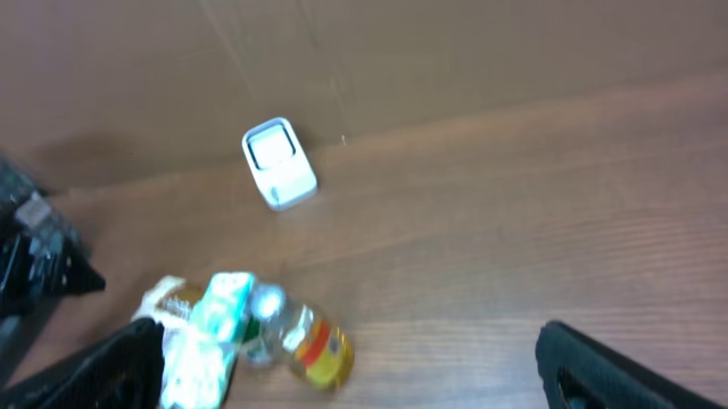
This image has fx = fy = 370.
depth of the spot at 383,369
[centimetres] 40.1 cm
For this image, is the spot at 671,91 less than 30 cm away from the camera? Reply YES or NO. NO
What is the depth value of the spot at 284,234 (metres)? 0.580 m
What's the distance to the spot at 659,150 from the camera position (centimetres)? 48.6 cm
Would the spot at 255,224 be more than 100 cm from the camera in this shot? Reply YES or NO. NO
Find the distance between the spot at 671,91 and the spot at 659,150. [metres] 0.135 m
